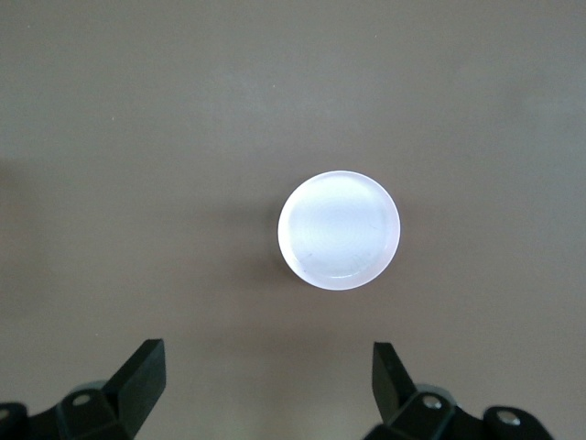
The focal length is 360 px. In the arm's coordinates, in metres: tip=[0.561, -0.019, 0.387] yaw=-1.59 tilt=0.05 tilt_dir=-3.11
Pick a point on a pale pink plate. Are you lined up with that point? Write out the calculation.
Pale pink plate: pixel (340, 229)
Spot straight below the gripper: (284, 219)
Error right in the picture ≈ 0.085 m
Error up in the picture ≈ -0.018 m
Picture right, in the arm's axes = (cos(yaw), sin(yaw)) = (cos(-1.59), sin(-1.59)) = (-0.019, -1.000)
Picture up, in the arm's axes = (-sin(yaw), cos(yaw)) = (1.000, -0.019)
Move = error right × picture right + error up × picture up = 0.085 × (-0.019, -1.000) + (-0.018) × (1.000, -0.019) = (-0.020, -0.085) m
Goal = tip + move = (0.561, -0.019) + (-0.020, -0.085) = (0.541, -0.104) m
Length of the move = √((-0.020)² + (-0.085)²) = 0.087 m
Lined up (within 0.02 m)? 0.087 ≥ 0.02, so no
